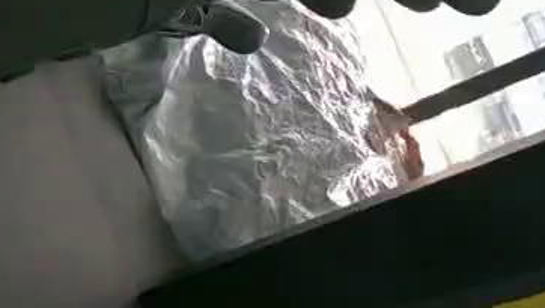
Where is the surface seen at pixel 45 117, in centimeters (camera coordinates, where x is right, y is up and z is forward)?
(-11.7, 1.9, 35.2)

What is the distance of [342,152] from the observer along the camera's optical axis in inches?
19.23

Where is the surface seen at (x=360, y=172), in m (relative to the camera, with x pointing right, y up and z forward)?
(0.069, -0.014, 0.500)

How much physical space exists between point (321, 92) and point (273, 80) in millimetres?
52

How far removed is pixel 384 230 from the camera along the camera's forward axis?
0.290m

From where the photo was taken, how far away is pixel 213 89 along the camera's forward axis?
452mm

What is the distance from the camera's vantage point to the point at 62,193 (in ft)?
1.117

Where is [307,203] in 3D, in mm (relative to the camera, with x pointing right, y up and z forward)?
(25, -34, 449)

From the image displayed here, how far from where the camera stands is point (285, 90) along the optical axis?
0.491 metres

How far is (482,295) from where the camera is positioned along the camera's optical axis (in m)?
0.274

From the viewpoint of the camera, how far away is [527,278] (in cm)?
26.4

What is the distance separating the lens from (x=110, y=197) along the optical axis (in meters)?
0.369

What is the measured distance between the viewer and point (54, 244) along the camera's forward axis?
32.2 cm

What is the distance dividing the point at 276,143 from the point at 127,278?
147mm
